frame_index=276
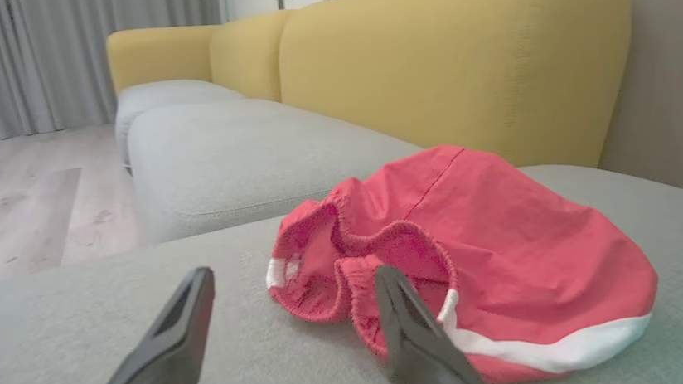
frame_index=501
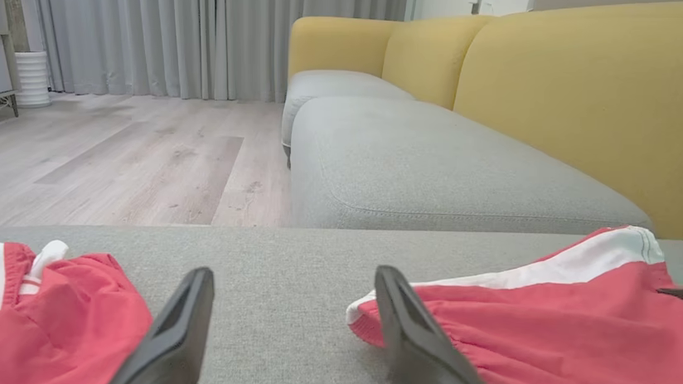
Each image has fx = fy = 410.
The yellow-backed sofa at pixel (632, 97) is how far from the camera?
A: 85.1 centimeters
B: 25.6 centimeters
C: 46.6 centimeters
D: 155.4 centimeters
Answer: A
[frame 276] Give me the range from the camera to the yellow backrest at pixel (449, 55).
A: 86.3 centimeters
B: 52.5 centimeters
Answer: A
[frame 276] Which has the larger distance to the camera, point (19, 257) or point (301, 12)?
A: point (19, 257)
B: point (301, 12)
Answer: B
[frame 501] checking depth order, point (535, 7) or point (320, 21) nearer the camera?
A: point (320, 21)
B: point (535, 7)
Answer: B
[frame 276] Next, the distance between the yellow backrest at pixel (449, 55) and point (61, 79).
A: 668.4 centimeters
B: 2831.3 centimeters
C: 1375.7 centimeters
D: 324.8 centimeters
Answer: D
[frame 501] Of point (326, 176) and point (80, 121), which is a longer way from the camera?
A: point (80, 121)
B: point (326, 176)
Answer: A
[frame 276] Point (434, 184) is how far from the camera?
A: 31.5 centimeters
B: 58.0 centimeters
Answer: A
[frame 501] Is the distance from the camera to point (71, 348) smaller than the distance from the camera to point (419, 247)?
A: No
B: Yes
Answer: B
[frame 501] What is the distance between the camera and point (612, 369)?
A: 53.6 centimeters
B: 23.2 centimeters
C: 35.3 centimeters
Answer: B
